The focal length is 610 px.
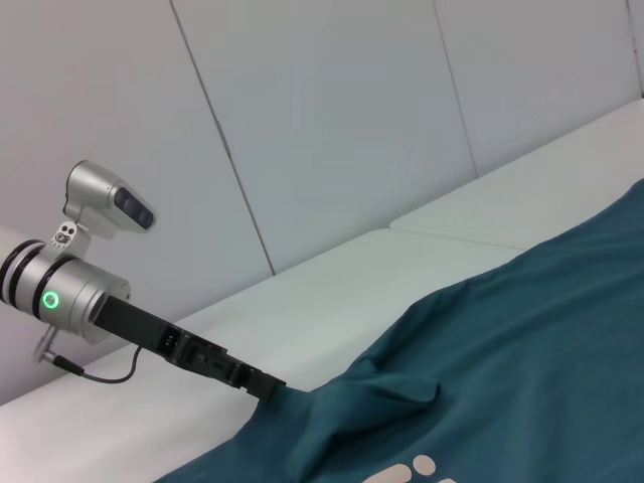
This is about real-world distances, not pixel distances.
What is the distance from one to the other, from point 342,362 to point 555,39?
77.2 cm

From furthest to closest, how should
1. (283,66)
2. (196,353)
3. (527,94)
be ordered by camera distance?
(527,94)
(283,66)
(196,353)

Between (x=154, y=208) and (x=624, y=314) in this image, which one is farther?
(x=154, y=208)

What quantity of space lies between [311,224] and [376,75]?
0.797 ft

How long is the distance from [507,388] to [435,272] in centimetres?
26.8

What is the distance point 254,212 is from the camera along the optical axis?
860 millimetres

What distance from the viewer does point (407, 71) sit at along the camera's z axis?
93.2 centimetres

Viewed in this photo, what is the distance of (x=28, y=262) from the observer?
437mm

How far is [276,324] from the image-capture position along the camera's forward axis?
692 mm

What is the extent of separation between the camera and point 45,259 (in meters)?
0.442

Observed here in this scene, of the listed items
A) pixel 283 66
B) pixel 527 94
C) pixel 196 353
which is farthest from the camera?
pixel 527 94

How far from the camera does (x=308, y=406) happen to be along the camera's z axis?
0.460 meters

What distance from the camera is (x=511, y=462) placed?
35.1cm

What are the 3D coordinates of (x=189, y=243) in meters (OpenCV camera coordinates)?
(-0.187, -0.002, 0.827)

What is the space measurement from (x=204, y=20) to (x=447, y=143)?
419mm

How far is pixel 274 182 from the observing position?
0.866 m

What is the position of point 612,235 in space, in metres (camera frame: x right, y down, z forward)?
(0.278, -0.008, 0.601)

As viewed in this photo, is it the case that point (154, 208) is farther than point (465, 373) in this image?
Yes

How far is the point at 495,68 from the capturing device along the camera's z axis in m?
1.003

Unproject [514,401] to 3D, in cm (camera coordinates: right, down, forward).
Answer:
(12.2, 10.3, 40.3)

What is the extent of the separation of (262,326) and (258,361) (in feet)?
0.299

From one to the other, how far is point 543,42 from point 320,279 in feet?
1.935
